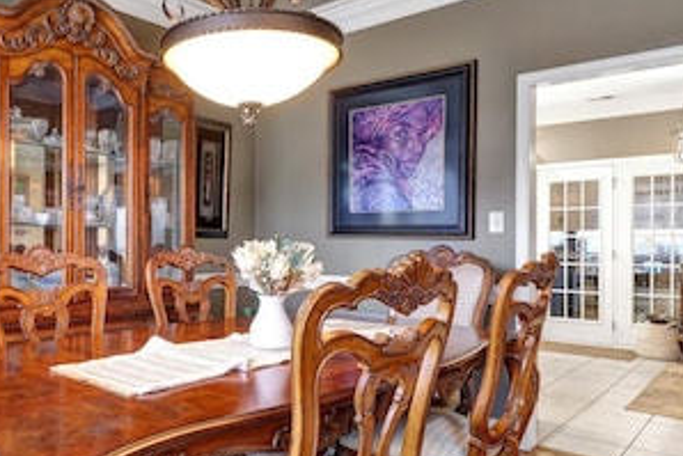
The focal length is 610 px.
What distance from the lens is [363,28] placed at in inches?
162

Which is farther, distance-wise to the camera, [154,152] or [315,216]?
[315,216]

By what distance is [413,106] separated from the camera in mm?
3905

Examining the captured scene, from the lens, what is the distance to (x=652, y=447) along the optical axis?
147 inches

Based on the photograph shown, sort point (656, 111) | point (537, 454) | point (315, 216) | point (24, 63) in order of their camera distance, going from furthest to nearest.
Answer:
point (656, 111)
point (315, 216)
point (537, 454)
point (24, 63)

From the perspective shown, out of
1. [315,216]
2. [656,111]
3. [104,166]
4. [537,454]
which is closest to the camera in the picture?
[104,166]

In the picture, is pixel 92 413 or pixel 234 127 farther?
pixel 234 127

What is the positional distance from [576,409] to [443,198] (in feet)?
5.80

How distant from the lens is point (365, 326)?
2206 millimetres

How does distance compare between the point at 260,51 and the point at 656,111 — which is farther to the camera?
the point at 656,111

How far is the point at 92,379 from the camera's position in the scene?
1431 millimetres

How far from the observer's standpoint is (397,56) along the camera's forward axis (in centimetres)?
398

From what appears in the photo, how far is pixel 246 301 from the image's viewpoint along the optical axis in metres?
4.64

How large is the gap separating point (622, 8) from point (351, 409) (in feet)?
8.81

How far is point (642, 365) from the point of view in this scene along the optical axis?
6106 mm

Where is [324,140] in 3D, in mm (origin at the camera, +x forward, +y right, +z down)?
(4221, -158, -582)

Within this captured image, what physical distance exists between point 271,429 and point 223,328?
1036mm

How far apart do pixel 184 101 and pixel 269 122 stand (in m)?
1.11

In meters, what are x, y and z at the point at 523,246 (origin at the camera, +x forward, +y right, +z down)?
(3.56, 0.90, 0.10)

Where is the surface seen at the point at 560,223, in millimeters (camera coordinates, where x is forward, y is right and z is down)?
(7426, 2224, -34)

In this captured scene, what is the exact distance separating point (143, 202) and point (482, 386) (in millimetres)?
1920

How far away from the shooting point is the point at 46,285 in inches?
105

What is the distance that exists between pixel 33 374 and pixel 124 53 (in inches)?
78.3
